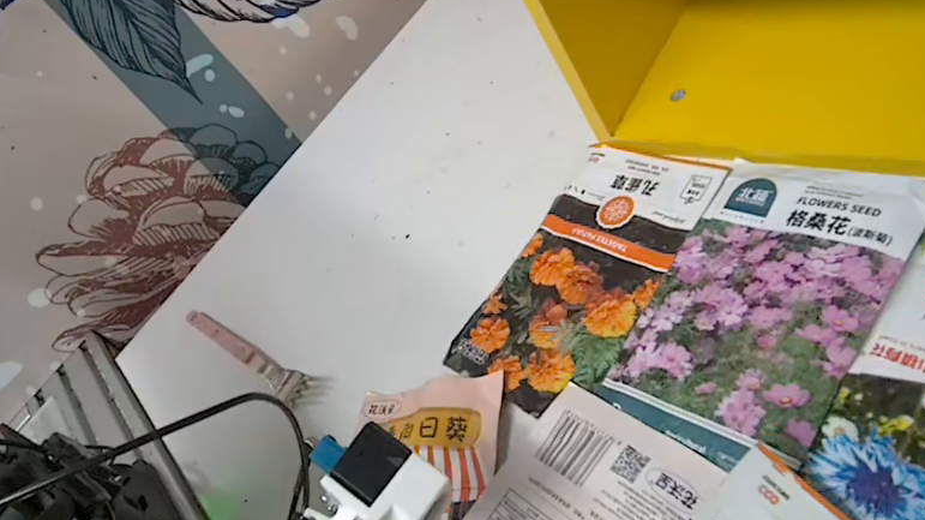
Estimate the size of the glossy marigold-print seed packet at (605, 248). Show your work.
Actual size ≈ 16.7 cm
Edge pixels: (505, 393), (666, 160)
Apparent size = √((666 − 505)² + (393 − 160)²) = 283 px
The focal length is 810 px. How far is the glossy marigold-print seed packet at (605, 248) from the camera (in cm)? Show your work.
Depth = focal length × actual size / apparent size = 810 × 16.7 / 283 = 47.8 cm
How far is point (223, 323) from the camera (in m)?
0.675
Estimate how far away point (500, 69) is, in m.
0.662
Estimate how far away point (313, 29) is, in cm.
81.5
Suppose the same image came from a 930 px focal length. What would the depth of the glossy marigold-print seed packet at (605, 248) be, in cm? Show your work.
Depth = focal length × actual size / apparent size = 930 × 16.7 / 283 = 54.9 cm
